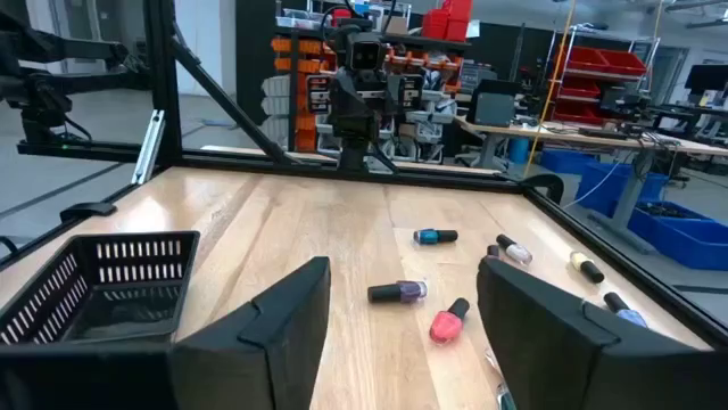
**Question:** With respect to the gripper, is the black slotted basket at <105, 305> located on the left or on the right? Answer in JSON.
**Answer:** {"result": "left"}

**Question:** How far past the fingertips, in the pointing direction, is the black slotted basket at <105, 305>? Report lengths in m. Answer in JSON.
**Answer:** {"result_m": 0.17}

